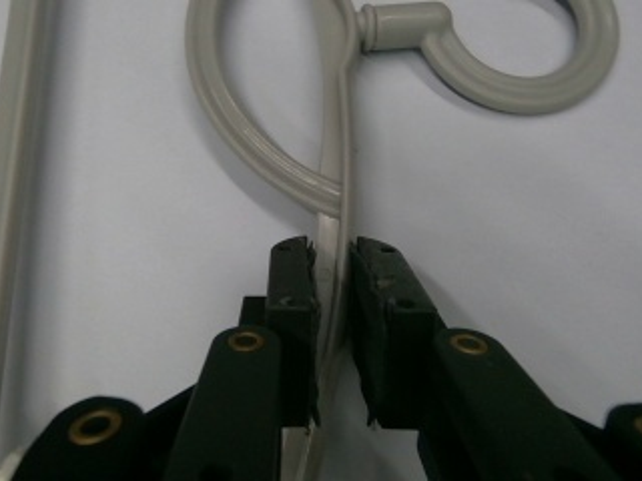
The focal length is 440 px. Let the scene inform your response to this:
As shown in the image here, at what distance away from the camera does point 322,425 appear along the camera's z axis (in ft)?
0.292

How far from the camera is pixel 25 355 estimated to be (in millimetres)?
106

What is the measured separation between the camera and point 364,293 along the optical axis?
0.085 m

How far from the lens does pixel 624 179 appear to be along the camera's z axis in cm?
12.8

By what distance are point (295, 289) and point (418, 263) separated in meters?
0.050

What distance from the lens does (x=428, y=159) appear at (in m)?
0.129

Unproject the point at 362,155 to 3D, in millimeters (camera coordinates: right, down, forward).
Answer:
(12, -25, 128)

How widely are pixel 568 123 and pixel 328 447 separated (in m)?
0.114

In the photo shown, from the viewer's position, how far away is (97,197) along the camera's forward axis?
0.397 feet

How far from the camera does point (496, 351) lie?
68 millimetres

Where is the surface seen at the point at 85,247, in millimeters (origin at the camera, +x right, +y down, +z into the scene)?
(-66, 2, 116)

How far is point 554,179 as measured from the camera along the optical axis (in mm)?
127

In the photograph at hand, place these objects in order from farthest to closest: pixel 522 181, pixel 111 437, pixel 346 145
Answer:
pixel 522 181, pixel 346 145, pixel 111 437

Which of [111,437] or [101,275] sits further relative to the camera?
[101,275]

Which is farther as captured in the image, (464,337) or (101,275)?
(101,275)

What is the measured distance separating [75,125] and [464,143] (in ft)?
0.387

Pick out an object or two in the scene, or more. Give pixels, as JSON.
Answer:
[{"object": "hanger", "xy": [336, 159]}]

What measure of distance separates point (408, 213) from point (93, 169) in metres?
0.092
